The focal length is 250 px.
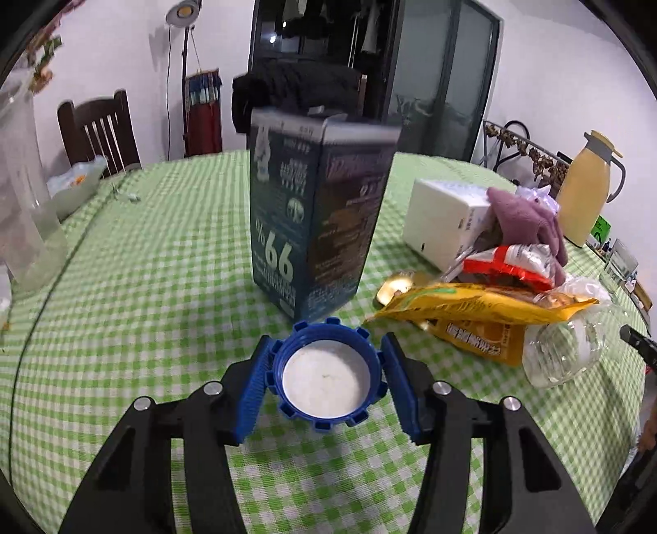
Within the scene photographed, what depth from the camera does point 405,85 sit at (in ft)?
5.173

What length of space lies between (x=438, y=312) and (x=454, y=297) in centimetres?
1.4

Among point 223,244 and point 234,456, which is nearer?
point 234,456

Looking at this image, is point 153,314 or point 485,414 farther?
point 153,314

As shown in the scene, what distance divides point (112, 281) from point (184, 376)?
14.2 cm

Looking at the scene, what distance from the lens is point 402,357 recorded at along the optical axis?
9.5 centimetres

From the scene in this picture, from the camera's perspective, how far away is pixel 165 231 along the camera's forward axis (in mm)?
249

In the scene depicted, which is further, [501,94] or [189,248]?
[501,94]

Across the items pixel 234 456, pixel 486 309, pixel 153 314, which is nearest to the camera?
pixel 234 456

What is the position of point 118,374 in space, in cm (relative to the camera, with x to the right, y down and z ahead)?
(-15.0, 6.9, 12.6)

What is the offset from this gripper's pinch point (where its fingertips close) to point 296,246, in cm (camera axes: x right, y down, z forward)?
(-1.6, -5.1, 0.2)

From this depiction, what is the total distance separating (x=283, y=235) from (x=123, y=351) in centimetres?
15.3

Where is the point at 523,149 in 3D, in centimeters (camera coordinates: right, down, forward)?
(189.5, -123.0, 162.5)

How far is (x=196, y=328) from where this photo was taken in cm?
16.8

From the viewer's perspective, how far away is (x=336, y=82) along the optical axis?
2.506ft

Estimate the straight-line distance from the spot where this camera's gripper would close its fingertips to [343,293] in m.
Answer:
0.061

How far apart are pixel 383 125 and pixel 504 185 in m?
0.744

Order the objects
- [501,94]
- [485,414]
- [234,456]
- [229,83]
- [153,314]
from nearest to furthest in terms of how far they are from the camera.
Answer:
[485,414]
[234,456]
[153,314]
[229,83]
[501,94]

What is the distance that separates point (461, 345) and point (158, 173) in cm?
54.3

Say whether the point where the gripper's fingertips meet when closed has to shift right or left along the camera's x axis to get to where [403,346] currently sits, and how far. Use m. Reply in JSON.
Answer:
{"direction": "right", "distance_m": 0.058}

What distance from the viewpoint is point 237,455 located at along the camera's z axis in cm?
11.0

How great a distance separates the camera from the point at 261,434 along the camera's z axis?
12.2 centimetres

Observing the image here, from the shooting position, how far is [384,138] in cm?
11.3

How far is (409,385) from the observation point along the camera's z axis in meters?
0.079

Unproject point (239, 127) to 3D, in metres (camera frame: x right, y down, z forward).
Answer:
(-0.357, -0.618, 0.859)

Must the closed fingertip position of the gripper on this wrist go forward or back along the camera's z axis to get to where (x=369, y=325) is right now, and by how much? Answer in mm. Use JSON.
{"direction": "forward", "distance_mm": 57}

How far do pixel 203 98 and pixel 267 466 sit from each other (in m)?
1.559
